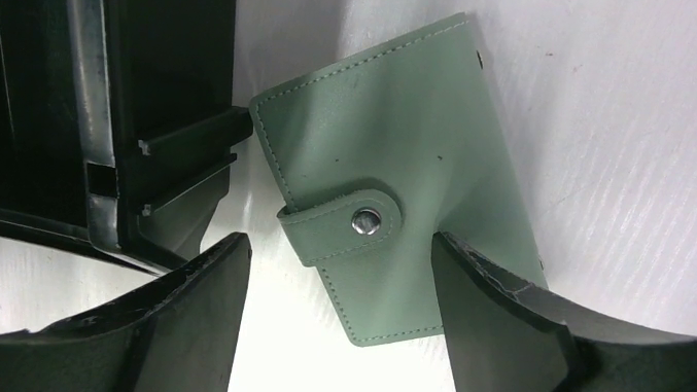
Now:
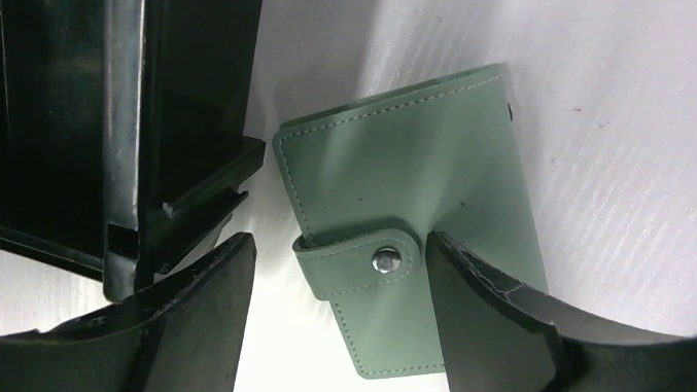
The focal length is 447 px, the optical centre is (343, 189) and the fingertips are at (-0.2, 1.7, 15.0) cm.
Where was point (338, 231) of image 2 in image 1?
[317, 194]
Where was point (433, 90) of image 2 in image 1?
[401, 40]
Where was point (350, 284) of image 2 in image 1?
[334, 248]
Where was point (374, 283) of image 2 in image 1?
[357, 245]
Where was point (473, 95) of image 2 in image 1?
[439, 42]
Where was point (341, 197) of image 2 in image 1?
[318, 158]
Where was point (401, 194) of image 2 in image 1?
[376, 153]
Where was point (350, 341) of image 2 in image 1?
[340, 307]
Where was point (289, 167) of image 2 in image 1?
[267, 131]
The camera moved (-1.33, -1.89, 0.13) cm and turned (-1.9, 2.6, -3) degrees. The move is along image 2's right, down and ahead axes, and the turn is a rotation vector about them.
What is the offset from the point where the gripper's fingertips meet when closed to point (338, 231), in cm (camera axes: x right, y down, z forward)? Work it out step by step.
Match in image 1: (317, 194)
Lens distortion: small
Corrected for the turn = (317, 194) rotated by (1.9, -2.6, 3) degrees = (297, 177)
Shift in y = 177 - 231 = -54 px
Pixels from centre = 177 - 189 = -12 px
Depth = (focal length × move down - pixels from centre × move ahead) / shift = (447 × (-1.89) - (-12) × 0.13) / (-54) = (-844.83 - (-1.56)) / (-54) = -843.27 / (-54) = 15.6 cm
Right of the camera = (x - centre x) × depth / focal length = (338 - 343) × 15.6 / 447 = -0.2 cm
Down from the camera = (y - centre y) × depth / focal length = (231 - 189) × 15.6 / 447 = 1.5 cm
Offset = (right, down, depth) - fingertips = (-0.2, 1.5, 15.6) - (-0.2, 1.7, 15.0) = (0.0, -0.2, 0.6) cm
Is that point where the fingertips would close? maybe
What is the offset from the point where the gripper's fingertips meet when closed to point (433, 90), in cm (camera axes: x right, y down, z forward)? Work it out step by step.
Match in image 1: (401, 40)
Lens distortion: small
Corrected for the turn = (401, 40) rotated by (1.9, -2.6, 3) degrees = (389, 27)
Shift in y = 27 - 90 = -63 px
Pixels from centre = 27 - 189 = -162 px
Depth = (focal length × move down - pixels from centre × move ahead) / shift = (447 × (-1.89) - (-162) × 0.13) / (-63) = (-844.83 - (-21.06)) / (-63) = -823.77 / (-63) = 13.1 cm
Right of the camera = (x - centre x) × depth / focal length = (433 - 343) × 13.1 / 447 = 2.6 cm
Down from the camera = (y - centre y) × depth / focal length = (90 - 189) × 13.1 / 447 = -2.9 cm
Offset = (right, down, depth) - fingertips = (2.6, -2.9, 13.1) - (-0.2, 1.7, 15.0) = (2.8, -4.6, -1.9) cm
Is that point where the fingertips would close? no
